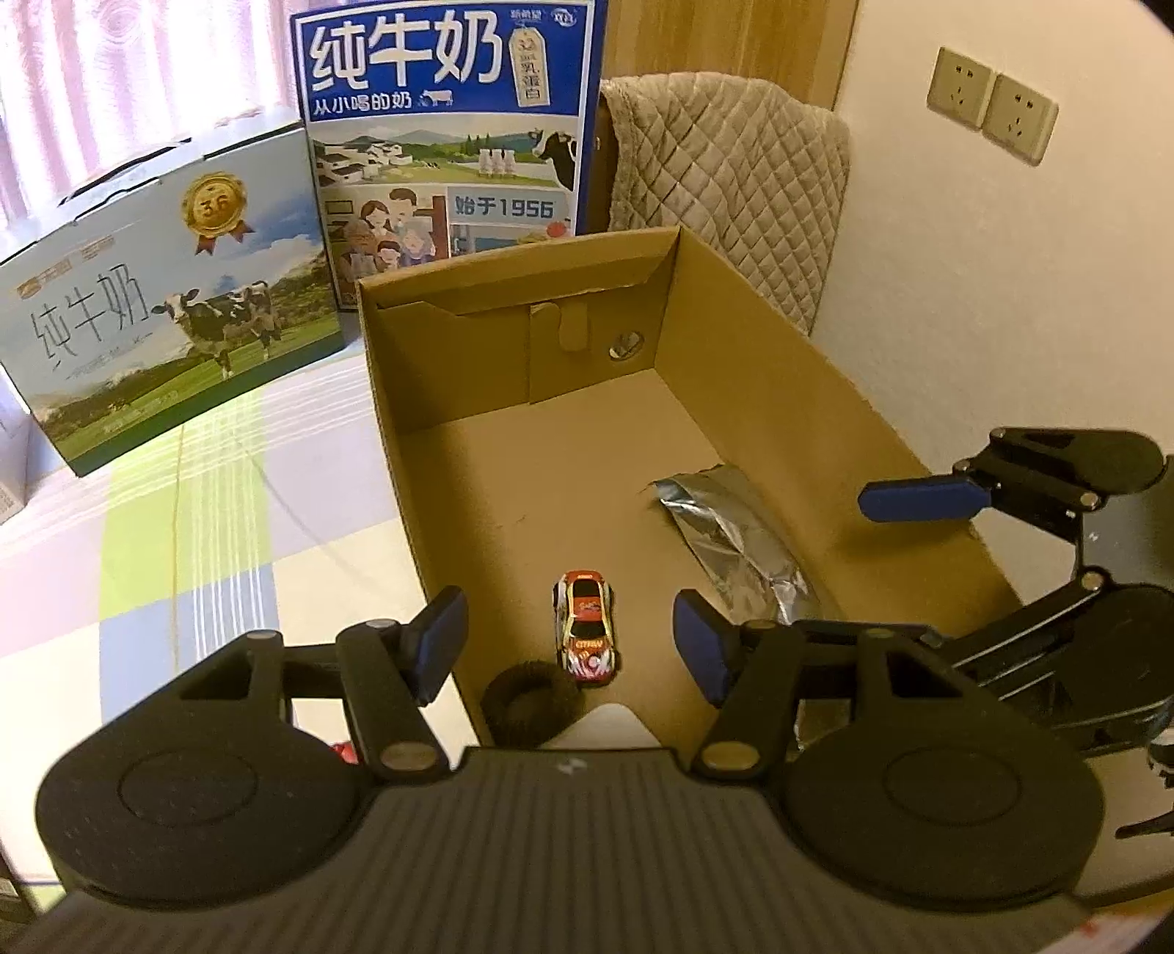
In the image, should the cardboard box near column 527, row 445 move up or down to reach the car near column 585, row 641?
Down.
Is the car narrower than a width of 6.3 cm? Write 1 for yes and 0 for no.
1
